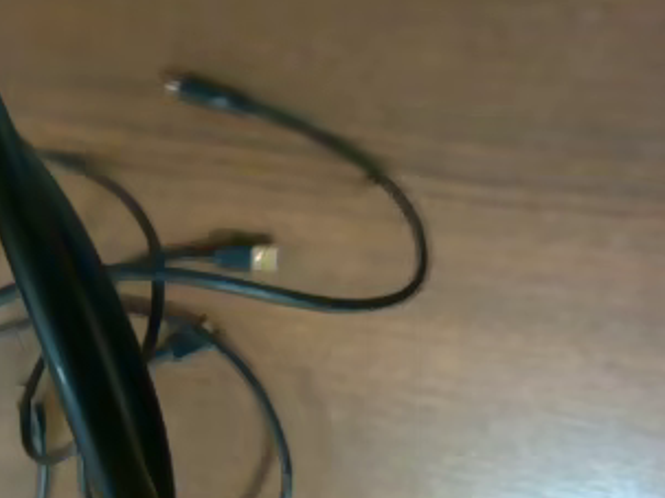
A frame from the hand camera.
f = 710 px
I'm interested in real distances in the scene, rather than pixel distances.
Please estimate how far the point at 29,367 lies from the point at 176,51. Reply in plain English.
Best guess: 19.4 cm.
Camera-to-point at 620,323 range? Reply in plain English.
Looks like 38.4 cm.
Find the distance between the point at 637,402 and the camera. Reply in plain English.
Around 38.4 cm.
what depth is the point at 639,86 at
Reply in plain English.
Depth: 38.1 cm.
